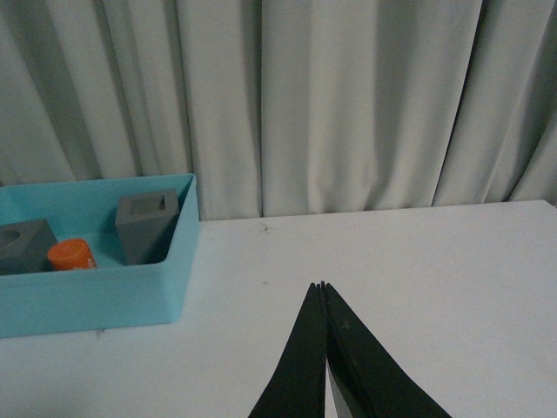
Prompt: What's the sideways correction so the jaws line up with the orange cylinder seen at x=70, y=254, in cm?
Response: left: 27.5cm

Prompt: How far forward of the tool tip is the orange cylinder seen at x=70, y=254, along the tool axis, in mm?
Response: 277mm

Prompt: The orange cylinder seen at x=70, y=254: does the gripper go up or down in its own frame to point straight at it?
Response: down

